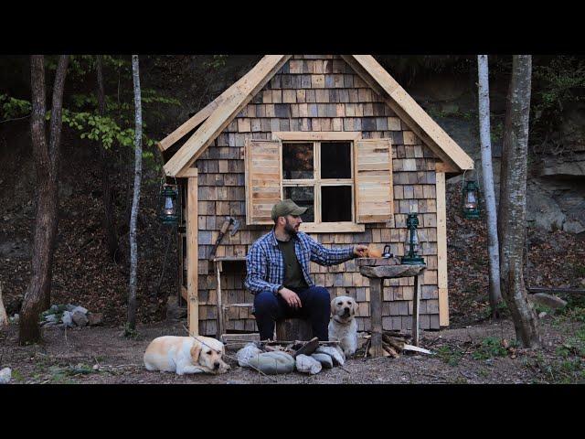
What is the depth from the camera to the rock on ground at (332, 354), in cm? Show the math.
Edges: (317, 348), (344, 364)
Real size across the line of sight ≈ 26.8 cm
Size in the image = √((344 - 317)² + (364 - 348)²) = 31 px
Focal length ≈ 680 px
Distance from the camera = focal length · real size / size in the image = 680 · 26.8 / 31 = 587.9 cm
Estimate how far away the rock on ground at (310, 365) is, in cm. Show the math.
Edges: (295, 361), (322, 368)
Real size across the line of sight ≈ 22.5 cm
Size in the image = √((322 - 295)² + (368 - 361)²) = 28 px
Distance from the camera = focal length · real size / size in the image = 680 · 22.5 / 28 = 546.4 cm
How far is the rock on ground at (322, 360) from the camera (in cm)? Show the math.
Edges: (317, 353), (332, 367)
Real size across the line of sight ≈ 17.7 cm
Size in the image = √((332 - 317)² + (367 - 353)²) = 21 px
Distance from the camera = focal length · real size / size in the image = 680 · 17.7 / 21 = 573.1 cm
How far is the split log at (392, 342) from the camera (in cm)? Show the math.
Edges: (382, 338), (403, 348)
Real size across the line of sight ≈ 22.6 cm
Size in the image = √((403 - 382)² + (348 - 338)²) = 23 px
Distance from the camera = focal length · real size / size in the image = 680 · 22.6 / 23 = 668.2 cm
